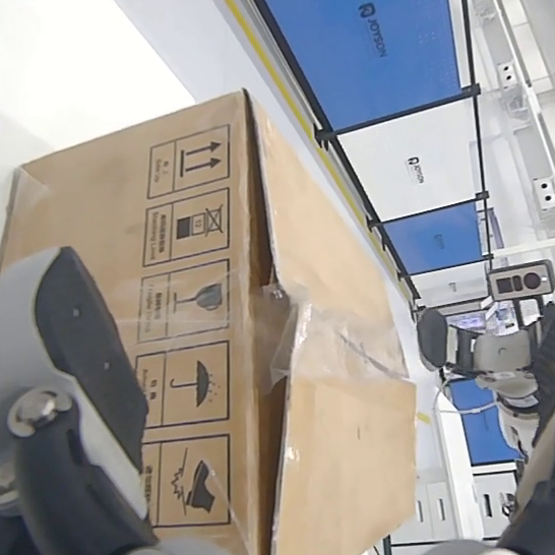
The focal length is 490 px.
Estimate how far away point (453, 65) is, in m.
2.966
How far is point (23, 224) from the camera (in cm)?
27.9
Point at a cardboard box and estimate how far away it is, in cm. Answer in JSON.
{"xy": [246, 301], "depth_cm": 21.3}
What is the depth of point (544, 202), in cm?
644.6
